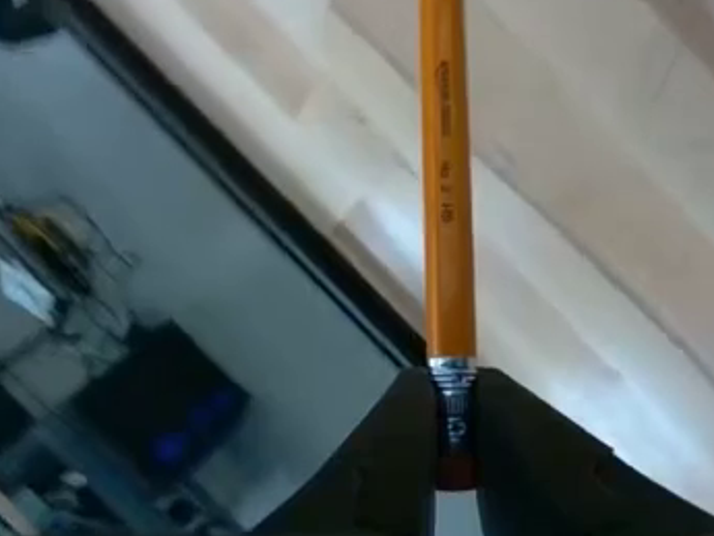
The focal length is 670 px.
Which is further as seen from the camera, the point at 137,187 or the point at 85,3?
the point at 137,187

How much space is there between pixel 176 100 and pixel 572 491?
39.6 centimetres

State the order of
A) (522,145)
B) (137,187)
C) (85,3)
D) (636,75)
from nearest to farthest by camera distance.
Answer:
(636,75), (522,145), (85,3), (137,187)

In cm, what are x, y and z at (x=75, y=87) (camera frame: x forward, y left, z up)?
(228.3, 93.3, 59.9)

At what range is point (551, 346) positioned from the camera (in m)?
0.355

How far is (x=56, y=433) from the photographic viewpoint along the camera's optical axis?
2500mm

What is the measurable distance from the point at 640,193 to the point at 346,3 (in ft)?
0.512

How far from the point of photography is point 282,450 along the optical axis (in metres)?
2.915

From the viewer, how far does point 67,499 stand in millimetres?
2654

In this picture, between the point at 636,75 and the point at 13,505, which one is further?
the point at 13,505

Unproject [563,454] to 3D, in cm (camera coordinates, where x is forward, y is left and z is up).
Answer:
(7.3, -2.3, -2.1)

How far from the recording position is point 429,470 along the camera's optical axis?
7.3 centimetres

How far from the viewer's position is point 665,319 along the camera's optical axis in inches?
11.87

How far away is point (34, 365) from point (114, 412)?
3.052 feet

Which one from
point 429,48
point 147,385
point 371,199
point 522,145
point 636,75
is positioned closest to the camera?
point 429,48

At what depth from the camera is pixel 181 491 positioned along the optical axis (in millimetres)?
2668

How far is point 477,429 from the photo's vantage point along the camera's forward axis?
0.090 m

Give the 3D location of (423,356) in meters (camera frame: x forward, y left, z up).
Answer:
(0.409, -0.041, -0.055)

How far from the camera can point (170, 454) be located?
8.394 feet

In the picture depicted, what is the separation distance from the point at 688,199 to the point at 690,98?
0.140 feet

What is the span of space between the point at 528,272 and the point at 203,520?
270.2cm

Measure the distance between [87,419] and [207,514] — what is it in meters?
0.650

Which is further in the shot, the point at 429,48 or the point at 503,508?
the point at 429,48
